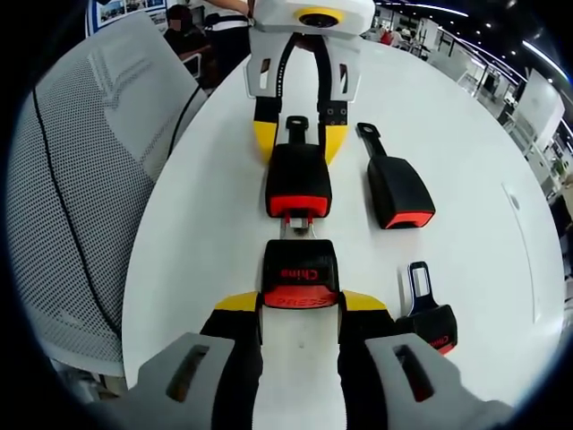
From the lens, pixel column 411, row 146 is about 22.7 centimetres away.
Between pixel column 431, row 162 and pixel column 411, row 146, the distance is 3.8 centimetres.
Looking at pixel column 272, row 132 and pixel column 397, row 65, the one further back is pixel column 397, row 65.
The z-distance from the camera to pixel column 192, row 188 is 18.0 centimetres.
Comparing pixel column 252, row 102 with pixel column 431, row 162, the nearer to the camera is pixel column 431, row 162.
